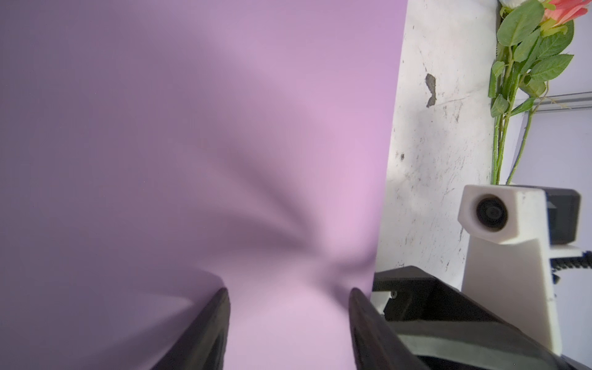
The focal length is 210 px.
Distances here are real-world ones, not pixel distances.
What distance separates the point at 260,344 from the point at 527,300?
151 mm

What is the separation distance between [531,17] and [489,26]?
2.36 inches

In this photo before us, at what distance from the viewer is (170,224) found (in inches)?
3.03

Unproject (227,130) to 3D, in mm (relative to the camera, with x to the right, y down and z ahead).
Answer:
(-25, -19, 81)

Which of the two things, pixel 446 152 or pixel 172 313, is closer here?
pixel 172 313

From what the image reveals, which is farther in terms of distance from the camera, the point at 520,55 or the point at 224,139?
the point at 520,55

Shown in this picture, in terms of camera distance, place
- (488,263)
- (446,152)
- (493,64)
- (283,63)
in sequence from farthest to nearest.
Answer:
(493,64)
(446,152)
(488,263)
(283,63)

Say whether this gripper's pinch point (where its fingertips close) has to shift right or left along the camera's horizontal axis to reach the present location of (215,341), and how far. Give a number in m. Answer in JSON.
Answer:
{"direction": "left", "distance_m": 0.028}

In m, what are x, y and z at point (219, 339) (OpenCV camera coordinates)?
(-0.029, 0.058, 0.083)

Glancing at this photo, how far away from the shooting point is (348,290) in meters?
0.148

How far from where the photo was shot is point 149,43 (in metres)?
0.064

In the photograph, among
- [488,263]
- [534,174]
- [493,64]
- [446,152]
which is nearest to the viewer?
[488,263]

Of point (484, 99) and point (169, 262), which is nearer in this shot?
point (169, 262)

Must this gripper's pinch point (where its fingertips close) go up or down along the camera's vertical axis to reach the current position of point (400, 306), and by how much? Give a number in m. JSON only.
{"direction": "down", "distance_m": 0.035}

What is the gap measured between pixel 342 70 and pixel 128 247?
11.3cm

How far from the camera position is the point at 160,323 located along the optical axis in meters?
0.080

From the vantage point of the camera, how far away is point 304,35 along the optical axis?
0.297ft

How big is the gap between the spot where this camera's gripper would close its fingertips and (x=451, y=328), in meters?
0.087

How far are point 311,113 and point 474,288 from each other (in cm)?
15.8

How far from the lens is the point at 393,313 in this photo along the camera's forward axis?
155 mm

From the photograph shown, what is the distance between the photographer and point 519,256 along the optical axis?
0.395 feet

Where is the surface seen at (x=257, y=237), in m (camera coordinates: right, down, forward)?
(-0.016, 0.024, 0.099)

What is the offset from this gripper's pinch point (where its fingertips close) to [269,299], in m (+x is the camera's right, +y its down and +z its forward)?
(-0.011, 0.006, 0.015)

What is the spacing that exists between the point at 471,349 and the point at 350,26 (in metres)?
0.157

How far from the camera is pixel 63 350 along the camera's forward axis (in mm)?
65

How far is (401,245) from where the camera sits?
0.219 metres

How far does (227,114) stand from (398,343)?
0.303 ft
